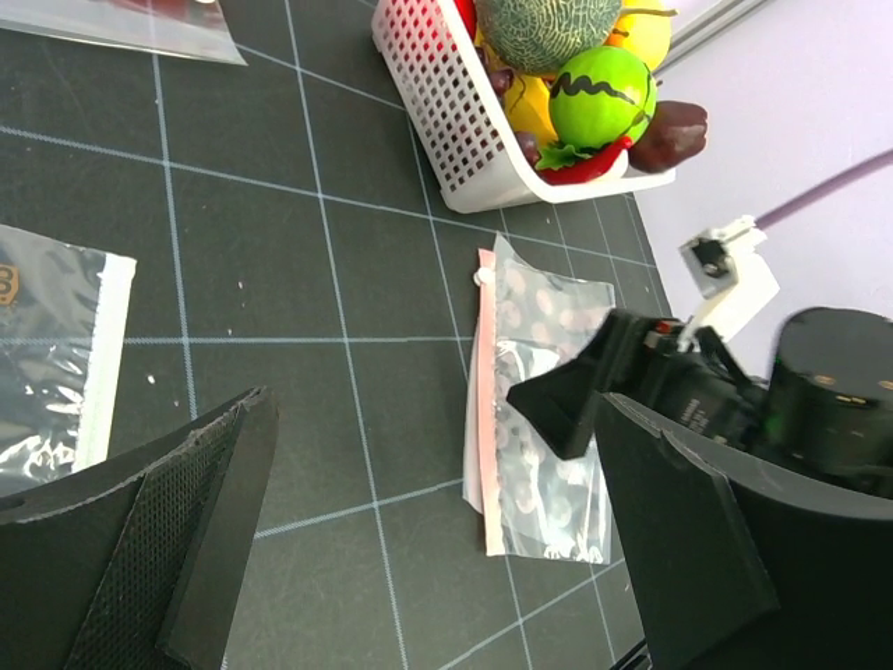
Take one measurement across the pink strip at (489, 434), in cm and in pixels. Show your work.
Real size: about 25.5 cm
Edges: (483, 250), (493, 554)
Size in pixels = sqrt((493 - 483)^2 + (554 - 250)^2) = 304 px
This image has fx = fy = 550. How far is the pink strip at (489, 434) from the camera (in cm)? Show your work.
Distance = focal length * real size / size in pixels = 550 * 25.5 / 304 = 46.1 cm
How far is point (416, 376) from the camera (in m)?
0.40
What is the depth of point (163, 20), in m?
0.34
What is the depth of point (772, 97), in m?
0.73
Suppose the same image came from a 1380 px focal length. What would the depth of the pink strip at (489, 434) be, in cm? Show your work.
Distance = focal length * real size / size in pixels = 1380 * 25.5 / 304 = 115.8 cm
